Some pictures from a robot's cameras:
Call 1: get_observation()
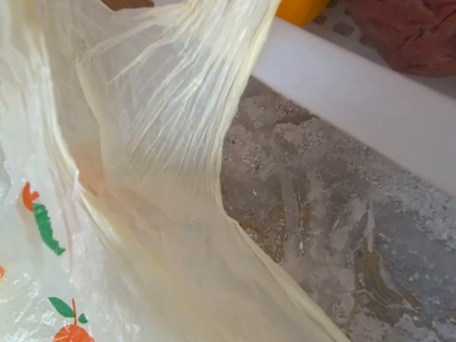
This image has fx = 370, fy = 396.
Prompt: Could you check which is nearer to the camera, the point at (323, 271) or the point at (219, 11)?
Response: point at (219, 11)

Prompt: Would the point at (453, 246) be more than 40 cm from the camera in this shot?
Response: No

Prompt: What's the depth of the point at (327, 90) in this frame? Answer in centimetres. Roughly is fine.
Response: 10

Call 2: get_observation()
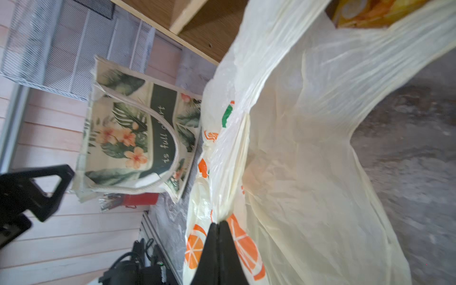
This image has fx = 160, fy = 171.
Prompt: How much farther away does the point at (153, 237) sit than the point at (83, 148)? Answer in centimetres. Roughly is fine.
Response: 31

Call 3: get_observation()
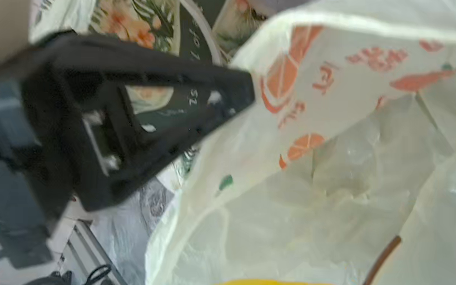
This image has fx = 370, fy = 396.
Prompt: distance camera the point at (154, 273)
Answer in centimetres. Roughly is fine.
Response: 19

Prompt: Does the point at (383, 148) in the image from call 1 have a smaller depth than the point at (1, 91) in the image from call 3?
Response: Yes

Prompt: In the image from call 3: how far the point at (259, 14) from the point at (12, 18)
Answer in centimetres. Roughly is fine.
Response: 44

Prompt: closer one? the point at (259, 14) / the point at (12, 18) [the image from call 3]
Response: point at (12, 18)

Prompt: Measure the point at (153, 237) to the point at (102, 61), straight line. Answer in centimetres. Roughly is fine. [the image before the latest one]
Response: 54

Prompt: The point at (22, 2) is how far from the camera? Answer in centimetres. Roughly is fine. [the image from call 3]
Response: 15

